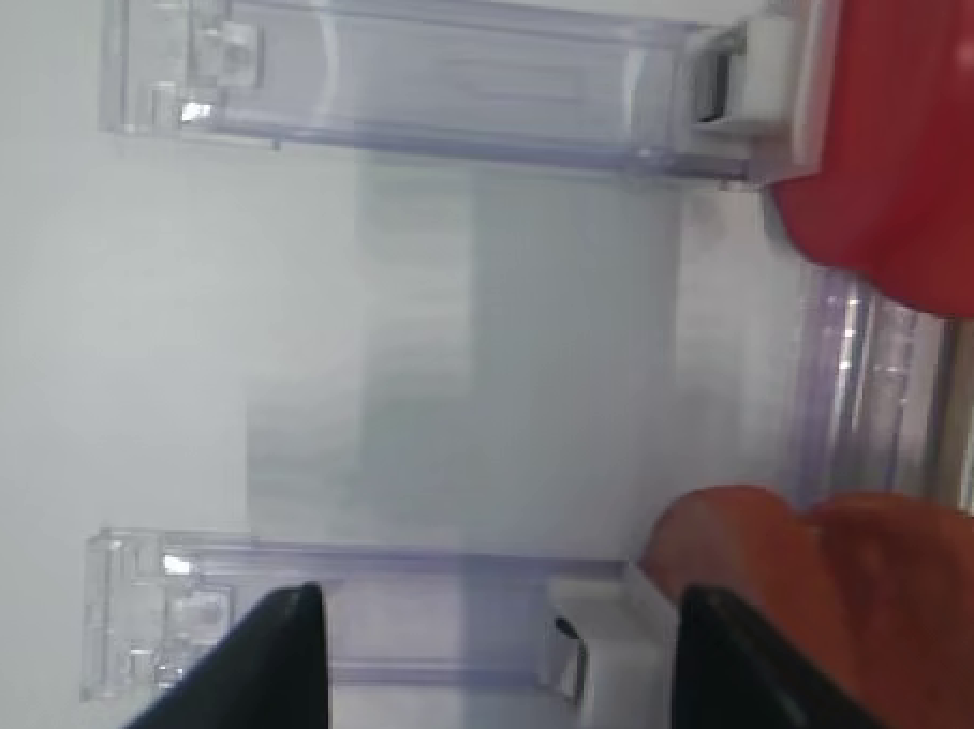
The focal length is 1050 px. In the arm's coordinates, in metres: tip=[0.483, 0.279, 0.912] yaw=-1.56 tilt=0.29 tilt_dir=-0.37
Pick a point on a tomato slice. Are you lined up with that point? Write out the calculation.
Tomato slice: pixel (964, 110)
Going straight down, the gripper lands at: (432, 445)
Offset right in the image ≈ 0.090 m
Offset up in the image ≈ 0.068 m
Image right, in the arm's axes = (cos(yaw), sin(yaw)) = (cos(-1.56), sin(-1.56)) = (0.011, -1.000)
Image up, in the arm's axes = (-sin(yaw), cos(yaw)) = (1.000, 0.011)
Move = offset right * image right + offset up * image up = 0.090 * (0.011, -1.000) + 0.068 * (1.000, 0.011) = (0.069, -0.089) m
Goal = tip + move = (0.483, 0.279) + (0.069, -0.089) = (0.552, 0.190) m
Distance to move = sqrt(0.069^2 + (-0.089)^2) = 0.113 m
Lined up (within 0.02 m)? 0.113 >= 0.02, so no
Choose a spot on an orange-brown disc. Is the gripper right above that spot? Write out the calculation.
Orange-brown disc: pixel (902, 650)
Going straight down, the gripper lands at: (432, 445)
Offset right in the image ≈ 0.090 m
Offset up in the image ≈ -0.034 m
Image right, in the arm's axes = (cos(yaw), sin(yaw)) = (cos(-1.56), sin(-1.56)) = (0.011, -1.000)
Image up, in the arm's axes = (-sin(yaw), cos(yaw)) = (1.000, 0.011)
Move = offset right * image right + offset up * image up = 0.090 * (0.011, -1.000) + (-0.034) * (1.000, 0.011) = (-0.033, -0.090) m
Goal = tip + move = (0.483, 0.279) + (-0.033, -0.090) = (0.450, 0.189) m
Distance to move = sqrt((-0.033)^2 + (-0.090)^2) = 0.096 m
Lined up (within 0.02 m)? 0.096 >= 0.02, so no
